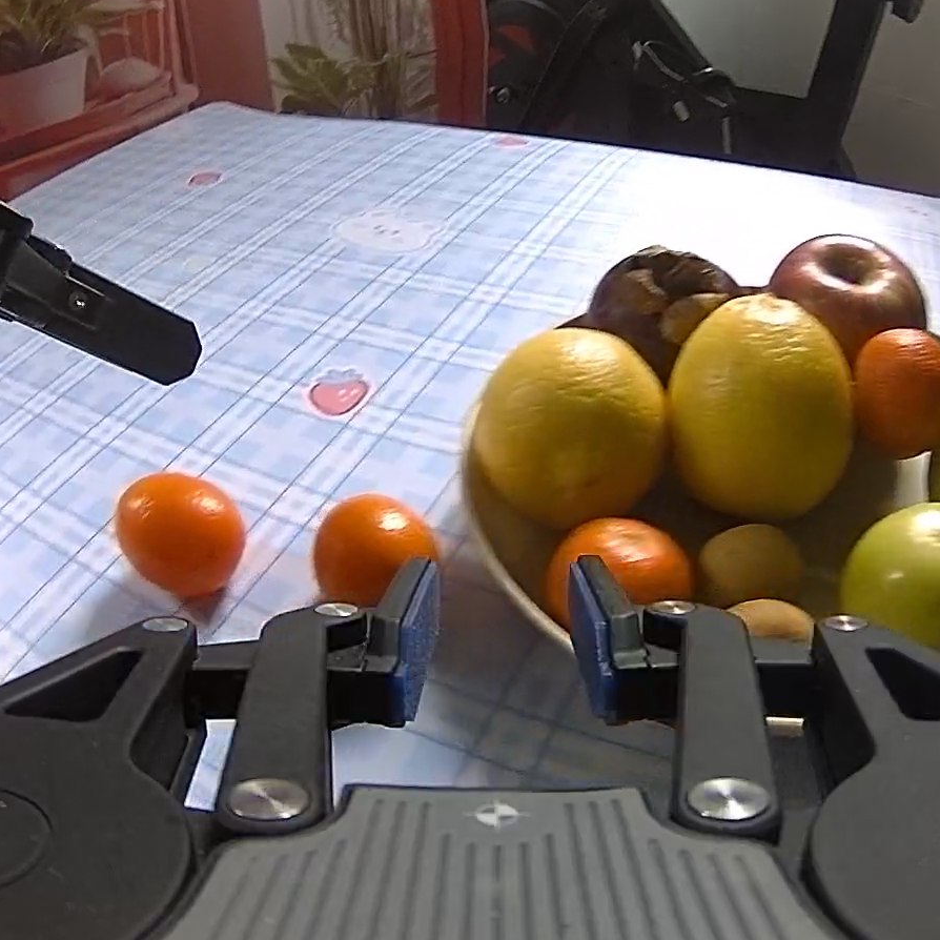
Estimate the camera's range to the glossy red apple at (856,287). Looks like 22.2 cm.
Range to the yellow citrus fruit at (569,424)? Its depth is about 19.3 cm.
Planning a pinch grasp: is the yellow citrus fruit at (569,424) narrower than the 2 cm finger gap? True or false? False.
